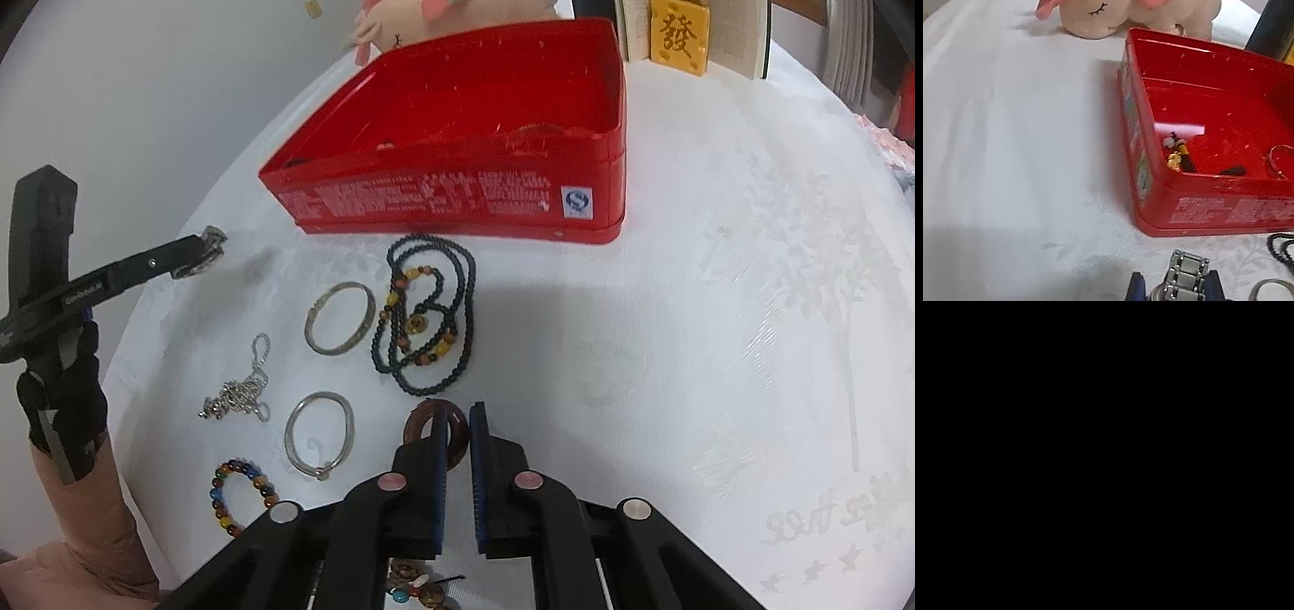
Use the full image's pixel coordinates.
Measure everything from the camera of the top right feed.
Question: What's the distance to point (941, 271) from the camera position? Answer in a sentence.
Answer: From where the picture was taken, point (941, 271) is about 170 millimetres away.

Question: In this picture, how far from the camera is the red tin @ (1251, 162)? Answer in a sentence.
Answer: From where the picture was taken, the red tin @ (1251, 162) is about 284 millimetres away.

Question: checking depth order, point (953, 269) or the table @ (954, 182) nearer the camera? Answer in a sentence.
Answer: Looking at point (953, 269) and the table @ (954, 182), what sits nearer the lens is point (953, 269).

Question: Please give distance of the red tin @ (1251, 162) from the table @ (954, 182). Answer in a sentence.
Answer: The red tin @ (1251, 162) and the table @ (954, 182) are 282 millimetres apart.

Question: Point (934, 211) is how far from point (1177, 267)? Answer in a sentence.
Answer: The vector from point (1177, 267) to point (934, 211) has a length of 188 millimetres.

